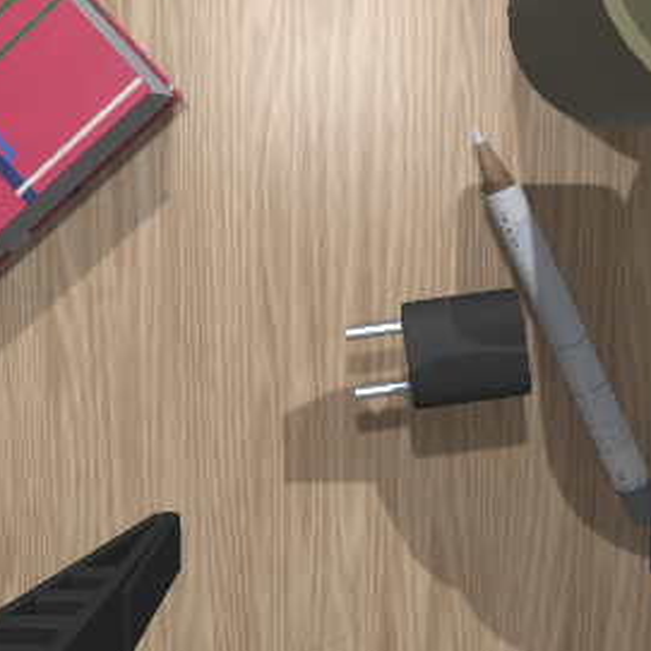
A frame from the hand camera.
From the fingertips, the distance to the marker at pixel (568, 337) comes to 14 cm.
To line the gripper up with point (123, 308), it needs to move 9 cm to the left.
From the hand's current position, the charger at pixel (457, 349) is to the right.
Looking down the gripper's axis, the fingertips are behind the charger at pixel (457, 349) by 12 cm.
